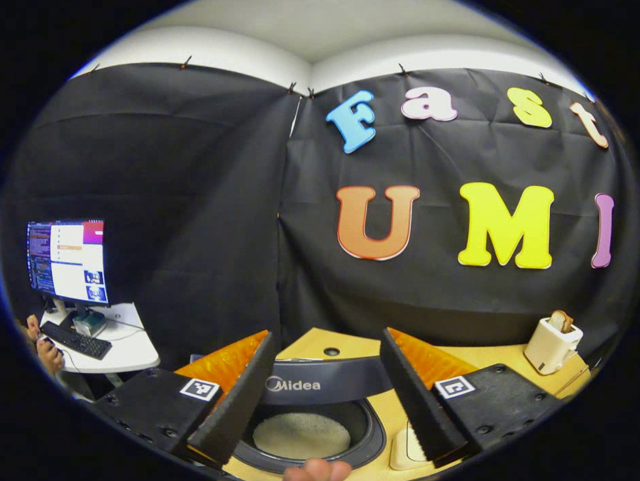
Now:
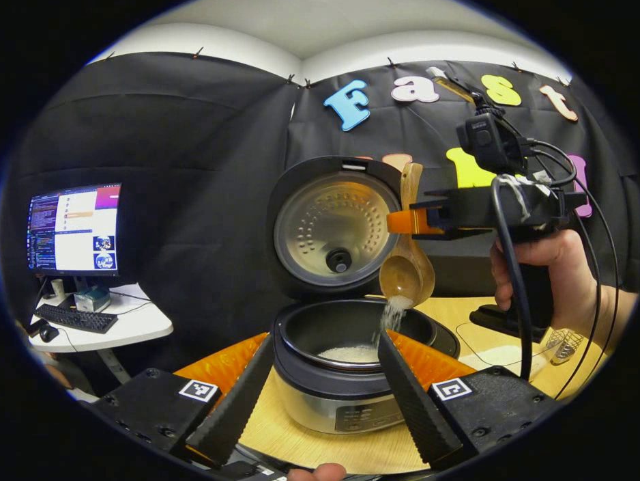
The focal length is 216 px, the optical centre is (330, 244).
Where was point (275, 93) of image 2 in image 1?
[274, 105]
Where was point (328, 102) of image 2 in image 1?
[330, 116]
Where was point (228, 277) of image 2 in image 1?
[219, 305]
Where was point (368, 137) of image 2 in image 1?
[371, 163]
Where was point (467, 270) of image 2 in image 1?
[465, 323]
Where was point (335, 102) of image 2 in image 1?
[338, 117]
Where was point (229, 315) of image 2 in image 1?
[220, 339]
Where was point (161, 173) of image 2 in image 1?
[149, 200]
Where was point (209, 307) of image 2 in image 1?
[201, 332]
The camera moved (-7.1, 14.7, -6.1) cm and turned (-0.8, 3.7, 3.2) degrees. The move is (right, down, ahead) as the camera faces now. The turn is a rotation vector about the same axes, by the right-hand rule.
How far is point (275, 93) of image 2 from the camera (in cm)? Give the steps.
In image 1: (274, 105)
Lens distortion: too large to triangulate
Depth by eye ≈ 84.3 cm
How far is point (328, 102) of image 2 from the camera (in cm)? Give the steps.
In image 1: (330, 116)
Lens distortion: too large to triangulate
Depth by eye ≈ 85.7 cm
